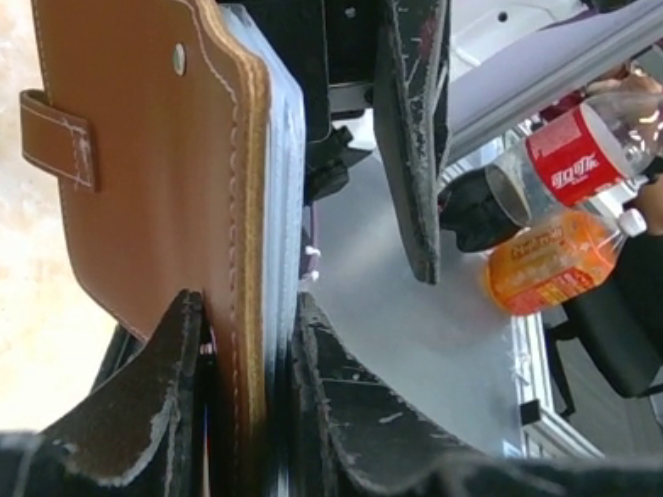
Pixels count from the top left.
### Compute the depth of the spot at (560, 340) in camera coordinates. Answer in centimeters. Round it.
The spot at (560, 340) sits about 277 centimeters away.

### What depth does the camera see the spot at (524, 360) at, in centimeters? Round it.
101 centimeters, roughly.

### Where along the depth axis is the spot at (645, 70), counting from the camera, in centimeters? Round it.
About 105 centimeters.

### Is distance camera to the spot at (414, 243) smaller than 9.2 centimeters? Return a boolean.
False

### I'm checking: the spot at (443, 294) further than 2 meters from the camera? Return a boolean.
False

